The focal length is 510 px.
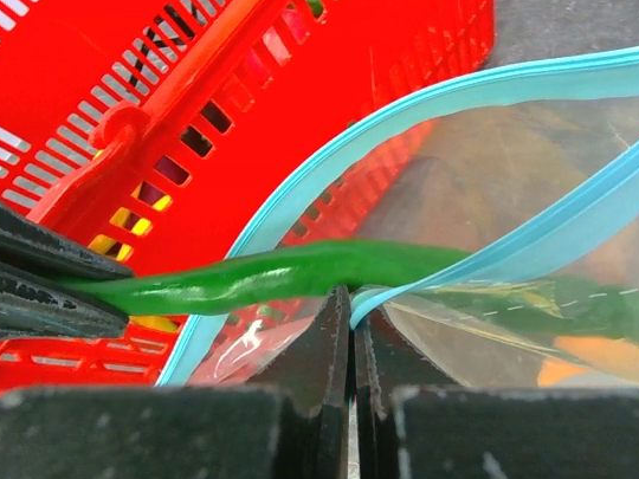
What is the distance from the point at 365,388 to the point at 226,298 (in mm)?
87

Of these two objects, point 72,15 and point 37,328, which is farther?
point 72,15

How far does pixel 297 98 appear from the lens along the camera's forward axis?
284 mm

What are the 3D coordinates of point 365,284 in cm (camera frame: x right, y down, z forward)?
(1.4, 1.4, 15.5)

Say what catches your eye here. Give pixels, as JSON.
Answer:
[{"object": "zipper", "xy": [581, 202]}]

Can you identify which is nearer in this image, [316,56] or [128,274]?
[128,274]

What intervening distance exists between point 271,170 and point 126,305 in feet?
0.535

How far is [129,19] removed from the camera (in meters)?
0.480

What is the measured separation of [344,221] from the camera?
39.7 centimetres

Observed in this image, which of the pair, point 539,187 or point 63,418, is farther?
point 539,187

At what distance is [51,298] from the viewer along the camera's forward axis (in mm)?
132

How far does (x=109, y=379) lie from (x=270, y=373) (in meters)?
0.239

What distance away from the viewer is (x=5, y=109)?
445 mm

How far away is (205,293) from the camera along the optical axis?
6.11 inches

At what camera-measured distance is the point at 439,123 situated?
1.428 ft

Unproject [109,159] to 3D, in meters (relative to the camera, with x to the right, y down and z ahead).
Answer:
(-0.080, -0.031, 0.203)

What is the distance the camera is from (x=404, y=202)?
421 millimetres

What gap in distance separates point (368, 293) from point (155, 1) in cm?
45.5
